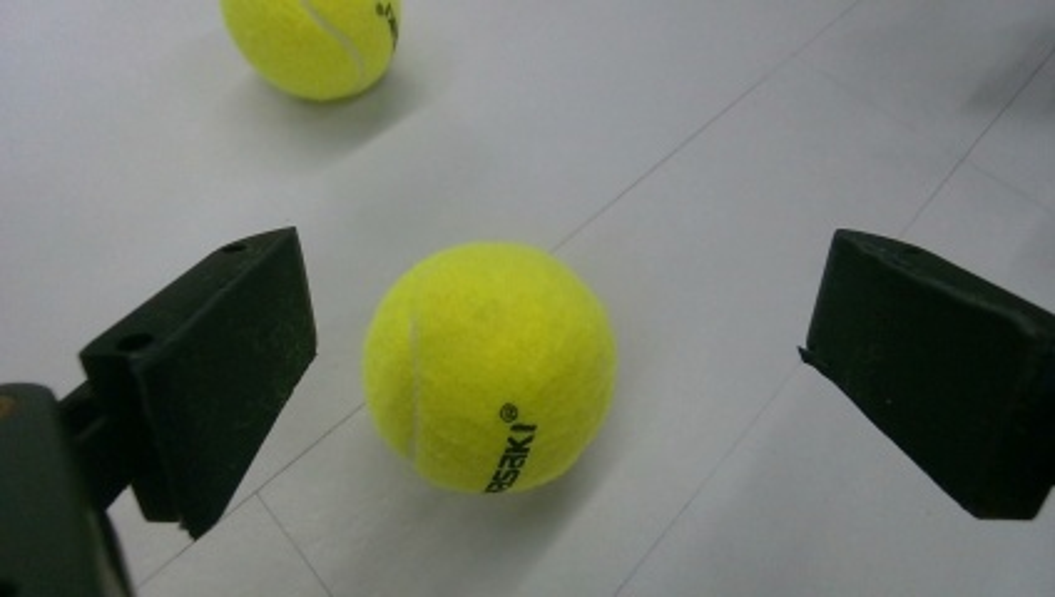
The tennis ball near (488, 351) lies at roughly 11 centimetres from the camera.
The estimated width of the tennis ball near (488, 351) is 6 centimetres.
